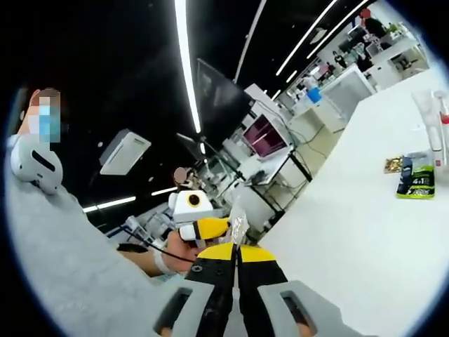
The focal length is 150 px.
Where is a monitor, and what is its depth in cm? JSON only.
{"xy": [262, 136], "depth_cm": 83.8}
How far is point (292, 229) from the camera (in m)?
0.44
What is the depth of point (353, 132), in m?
0.54
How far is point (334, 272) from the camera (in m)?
0.20
